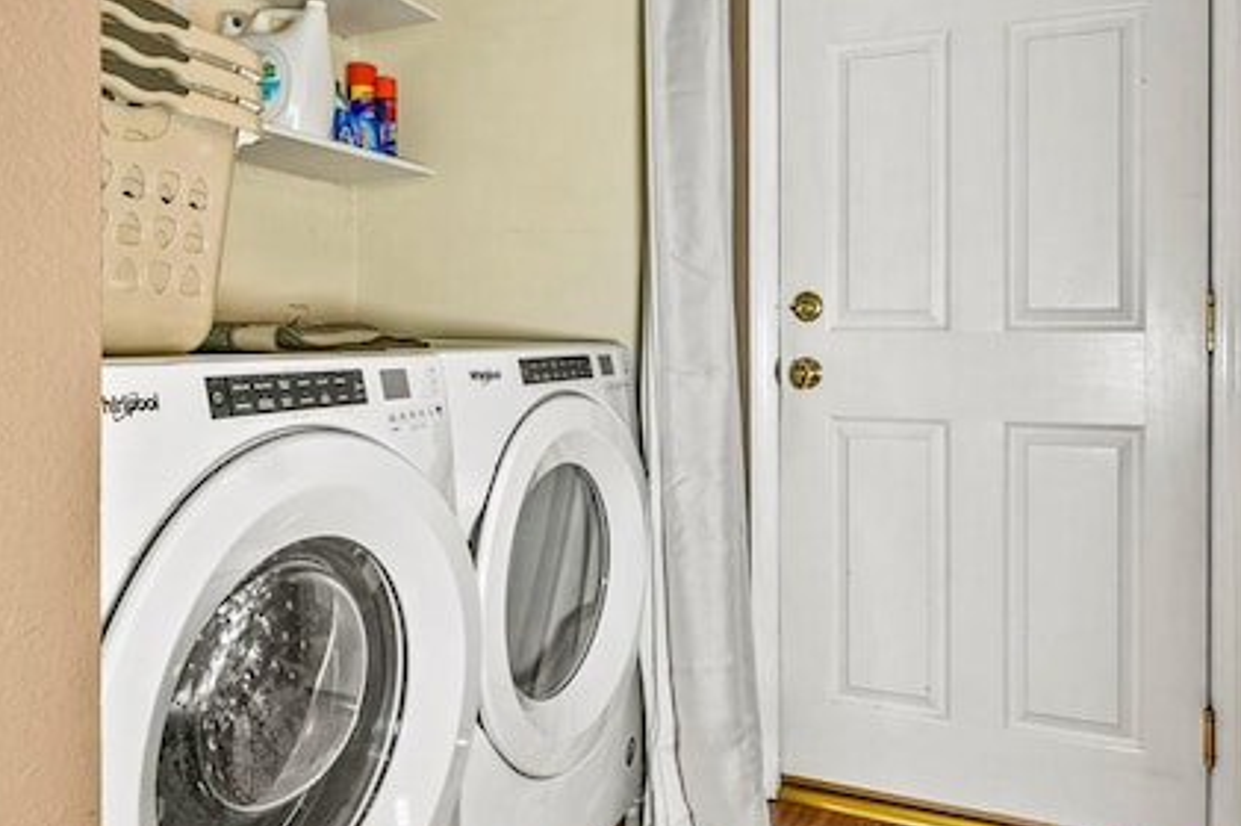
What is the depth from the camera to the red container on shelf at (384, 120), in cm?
219.0
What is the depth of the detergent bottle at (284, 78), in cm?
195.0
